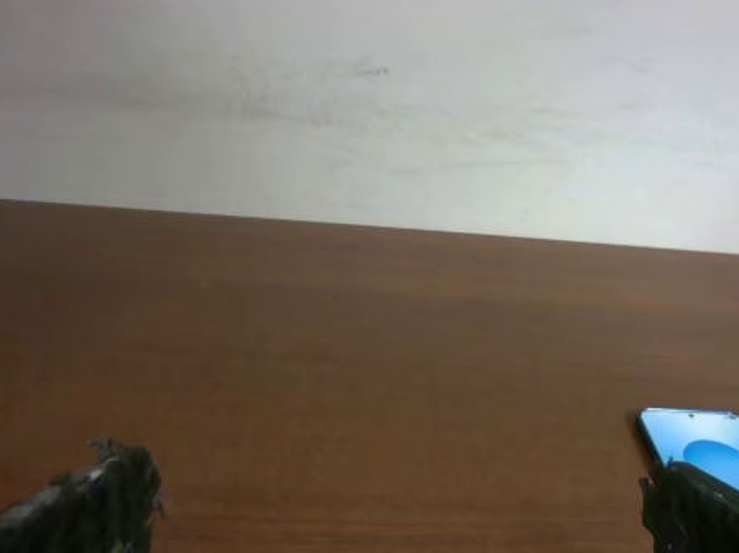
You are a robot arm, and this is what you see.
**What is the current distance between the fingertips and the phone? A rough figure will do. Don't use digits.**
thirty-two centimetres

